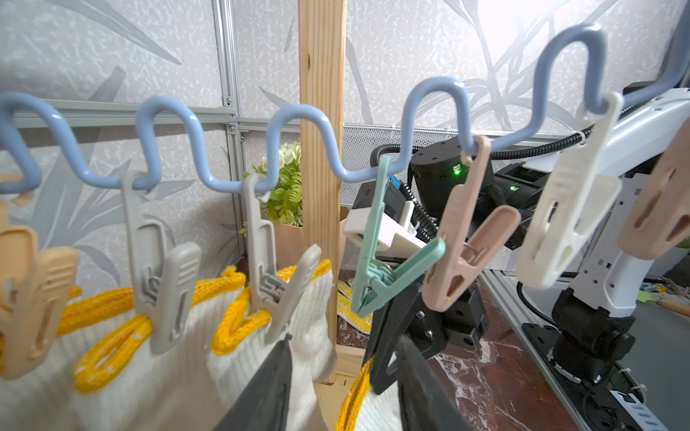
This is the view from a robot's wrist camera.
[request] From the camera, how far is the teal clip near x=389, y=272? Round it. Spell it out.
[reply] Thirteen centimetres
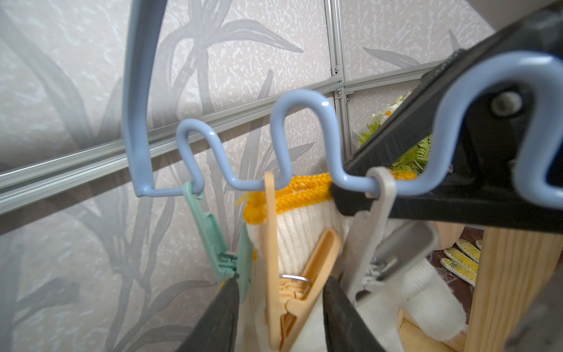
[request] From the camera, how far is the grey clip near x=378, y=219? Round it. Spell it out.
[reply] Eight centimetres
